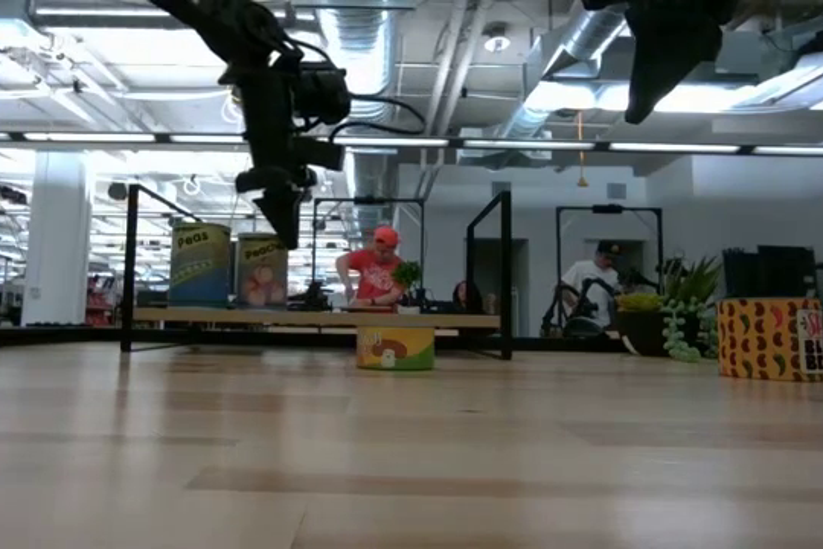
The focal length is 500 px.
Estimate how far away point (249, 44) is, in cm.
55.5
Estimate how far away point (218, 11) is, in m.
0.55
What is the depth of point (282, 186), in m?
0.52
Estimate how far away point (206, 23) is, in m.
0.55
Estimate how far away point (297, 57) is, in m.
0.58
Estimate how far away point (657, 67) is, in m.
0.37
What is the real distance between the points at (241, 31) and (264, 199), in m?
0.18
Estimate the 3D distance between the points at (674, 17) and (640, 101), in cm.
5.9
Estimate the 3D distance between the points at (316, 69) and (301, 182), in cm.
15.0
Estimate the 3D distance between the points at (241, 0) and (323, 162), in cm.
19.7
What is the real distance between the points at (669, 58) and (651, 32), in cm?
2.5
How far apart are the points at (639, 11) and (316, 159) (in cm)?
34.5
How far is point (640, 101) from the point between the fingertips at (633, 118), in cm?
1.5
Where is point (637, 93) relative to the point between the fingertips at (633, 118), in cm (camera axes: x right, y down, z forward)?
-0.3, -1.5, -1.3
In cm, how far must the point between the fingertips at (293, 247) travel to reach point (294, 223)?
3.3
